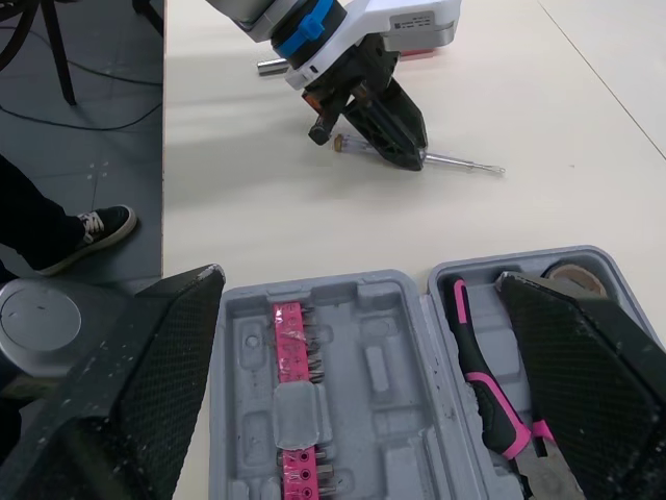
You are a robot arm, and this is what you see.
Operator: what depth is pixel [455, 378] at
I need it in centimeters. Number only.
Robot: 21.7
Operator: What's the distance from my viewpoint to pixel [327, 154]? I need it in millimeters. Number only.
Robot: 316
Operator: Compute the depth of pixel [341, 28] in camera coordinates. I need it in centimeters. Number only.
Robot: 23.9
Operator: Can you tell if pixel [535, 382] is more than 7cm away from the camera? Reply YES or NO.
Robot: YES.
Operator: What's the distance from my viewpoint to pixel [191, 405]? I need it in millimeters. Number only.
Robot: 78
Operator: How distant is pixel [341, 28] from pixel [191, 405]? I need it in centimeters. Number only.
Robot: 22.9
